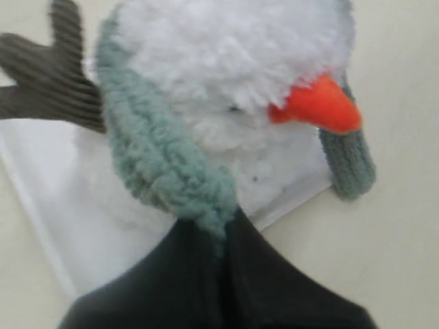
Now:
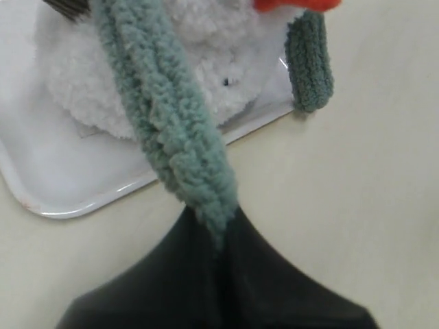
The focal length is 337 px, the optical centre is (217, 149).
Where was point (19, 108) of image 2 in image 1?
[66, 206]
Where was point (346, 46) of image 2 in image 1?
[390, 116]
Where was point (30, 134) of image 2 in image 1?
[74, 232]
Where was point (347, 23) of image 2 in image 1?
[390, 91]
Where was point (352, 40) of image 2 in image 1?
[396, 110]
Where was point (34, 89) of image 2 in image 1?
[80, 185]
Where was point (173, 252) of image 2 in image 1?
on the gripper
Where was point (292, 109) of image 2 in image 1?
[333, 191]
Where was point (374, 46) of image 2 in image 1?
[421, 114]
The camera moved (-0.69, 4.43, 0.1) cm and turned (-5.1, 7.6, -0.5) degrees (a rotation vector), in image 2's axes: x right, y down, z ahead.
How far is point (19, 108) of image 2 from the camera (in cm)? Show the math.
In image 1: (66, 206)
Lens distortion: small
With the camera's turn undone = (66, 206) rotated by (5.1, -7.6, 0.5) degrees = (10, 177)
Parallax in y = 177 − 108 = 69 px
Pixels from centre = 177 − 149 = 28 px
Depth = (focal length × move down − pixels from centre × move ahead) ÷ parallax = (337 × 4.43 − 28 × 0.1) ÷ 69 = (1492.91 − 2.8) ÷ 69 = 1490.11 ÷ 69 = 21.6 cm
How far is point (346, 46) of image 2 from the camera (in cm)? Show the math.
In image 1: (390, 116)
Lens distortion: small
With the camera's turn undone = (390, 116) rotated by (5.1, -7.6, 0.5) degrees = (339, 89)
Parallax in y = 89 − 46 = 43 px
Pixels from centre = 89 − 149 = -60 px
Depth = (focal length × move down − pixels from centre × move ahead) ÷ parallax = (337 × 4.43 − (-60) × 0.1) ÷ 43 = (1492.91 − (-6)) ÷ 43 = 1498.91 ÷ 43 = 34.9 cm
